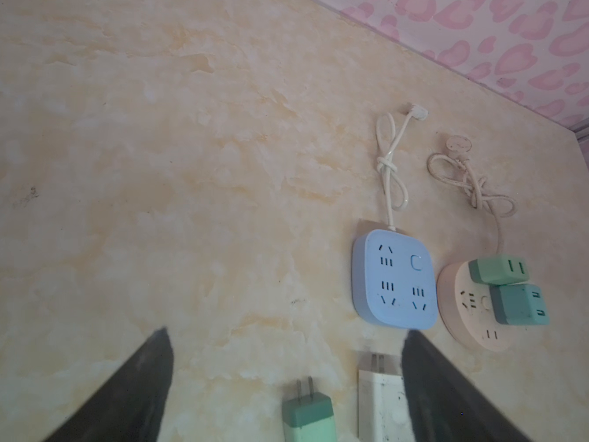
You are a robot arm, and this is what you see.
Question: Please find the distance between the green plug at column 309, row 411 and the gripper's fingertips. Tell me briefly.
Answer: approx 21.5 cm

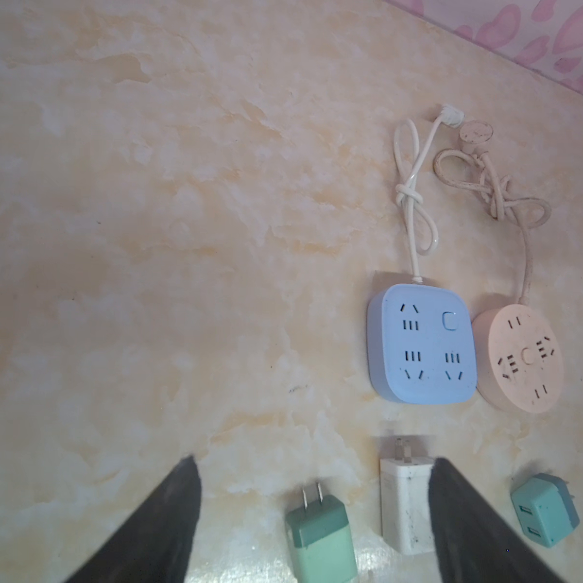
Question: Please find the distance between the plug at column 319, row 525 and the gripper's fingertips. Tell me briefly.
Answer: approx 16.6 cm

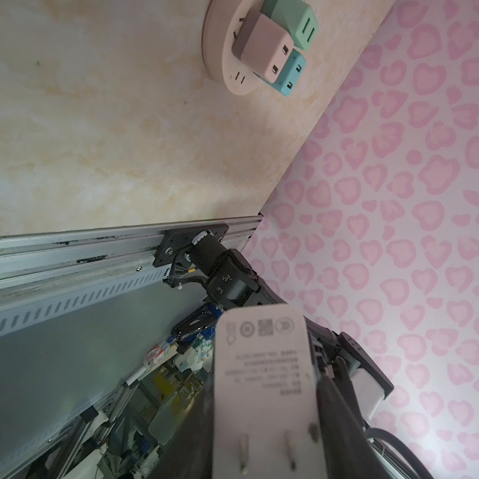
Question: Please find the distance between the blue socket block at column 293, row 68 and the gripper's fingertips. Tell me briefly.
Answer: approx 29.9 cm

